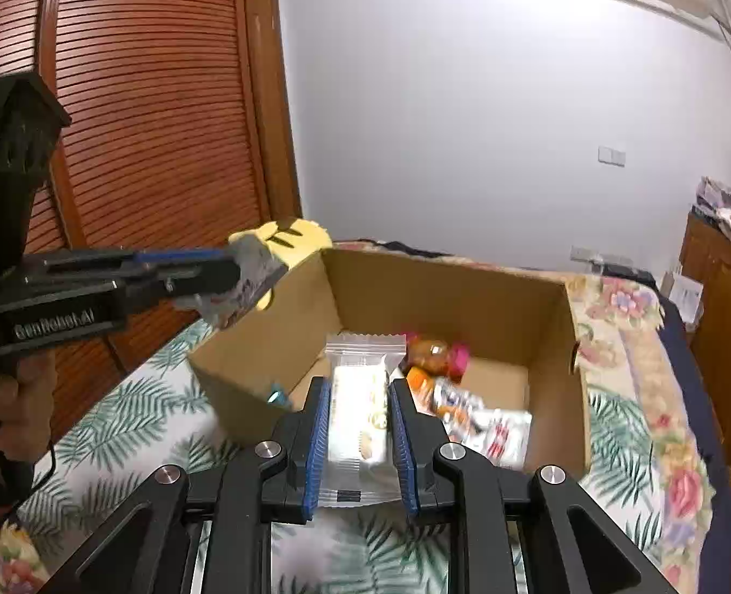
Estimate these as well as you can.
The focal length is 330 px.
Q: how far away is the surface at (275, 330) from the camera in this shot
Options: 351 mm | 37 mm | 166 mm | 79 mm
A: 351 mm
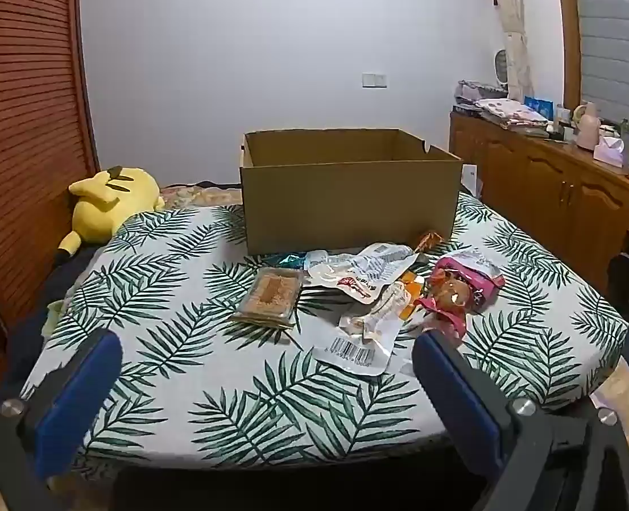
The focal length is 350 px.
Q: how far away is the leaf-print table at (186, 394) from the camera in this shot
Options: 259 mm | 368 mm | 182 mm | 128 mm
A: 259 mm
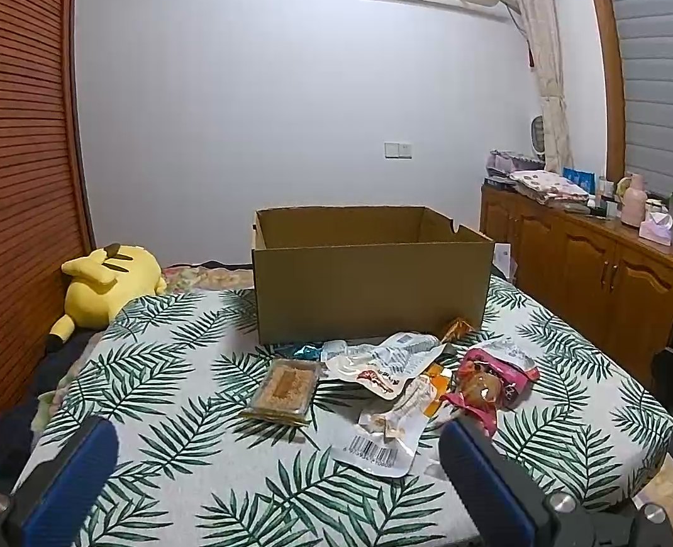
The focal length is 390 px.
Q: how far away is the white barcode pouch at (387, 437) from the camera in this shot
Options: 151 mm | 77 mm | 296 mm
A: 296 mm
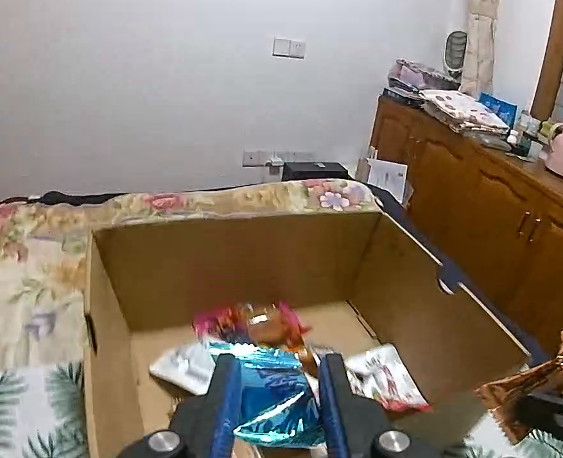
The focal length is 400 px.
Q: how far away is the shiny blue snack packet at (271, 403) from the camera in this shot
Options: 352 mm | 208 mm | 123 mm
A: 123 mm
